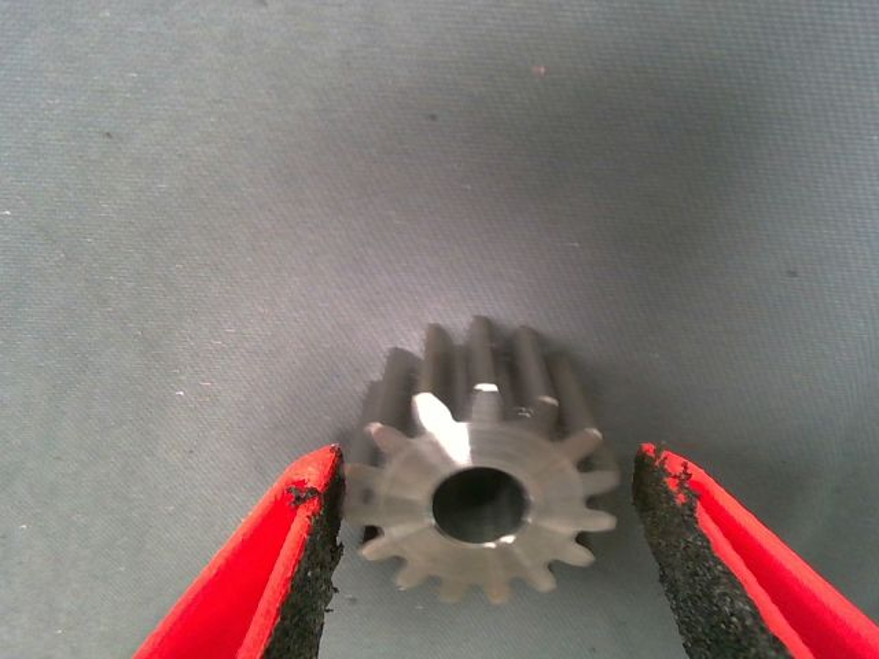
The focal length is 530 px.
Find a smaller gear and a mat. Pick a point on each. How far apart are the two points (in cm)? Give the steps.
Smaller gear: pixel (478, 489), depth: about 9.0 cm
Mat: pixel (440, 165), depth: about 8.6 cm
Difference across the image: about 5.5 cm
Depth difference = 9.0 - 8.6 = 0.4 cm
Total distance = sqrt(difference across the image^2 + depth difference^2) = sqrt(5.5^2 + 0.4^2) = 5.5 cm
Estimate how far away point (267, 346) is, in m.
0.10
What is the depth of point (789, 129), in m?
0.08
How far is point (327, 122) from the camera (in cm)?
8.4
